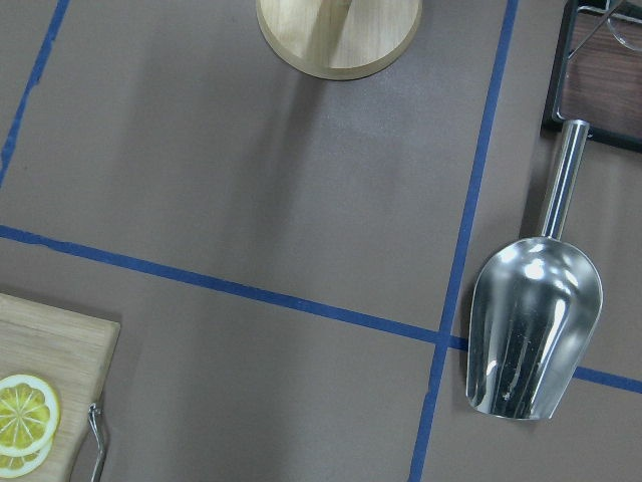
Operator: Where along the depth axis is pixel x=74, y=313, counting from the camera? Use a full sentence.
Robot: The scene depth at pixel x=74, y=313 is 36.9 cm.
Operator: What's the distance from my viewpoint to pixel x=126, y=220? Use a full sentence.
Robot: The range from the camera to pixel x=126, y=220 is 39.1 cm.
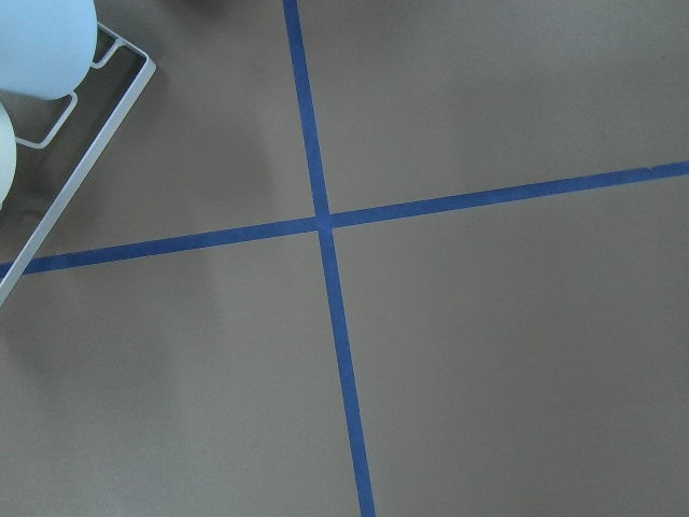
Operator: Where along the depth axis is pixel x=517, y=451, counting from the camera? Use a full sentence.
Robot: The scene depth at pixel x=517, y=451 is 35.9 cm.
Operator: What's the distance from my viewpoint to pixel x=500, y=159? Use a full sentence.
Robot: The range from the camera to pixel x=500, y=159 is 35.9 cm.
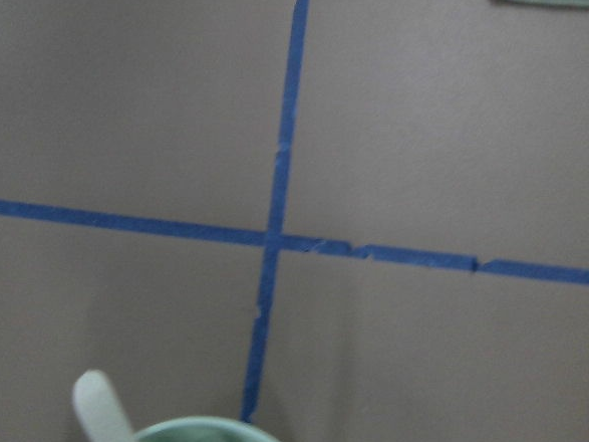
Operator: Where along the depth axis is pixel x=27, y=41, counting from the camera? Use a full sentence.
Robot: The scene depth at pixel x=27, y=41 is 31.4 cm.
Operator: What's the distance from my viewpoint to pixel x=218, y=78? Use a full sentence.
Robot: The range from the camera to pixel x=218, y=78 is 31.1 cm.
